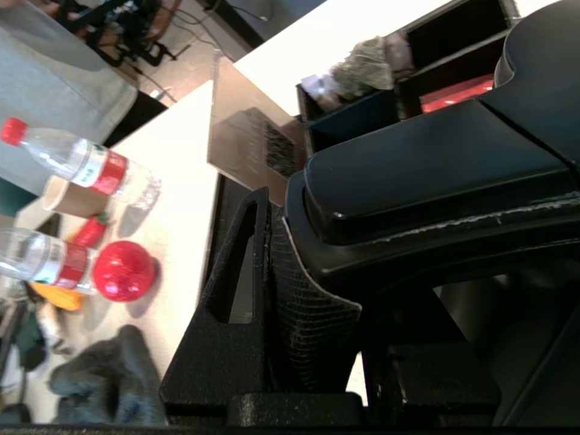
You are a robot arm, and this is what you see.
Ignore everything else; how wide is the red ball? Tell me briefly.
74 mm wide.
Tell me the distance from the viewpoint to the red ball. Tell me briefly.
Depth: 489 mm.
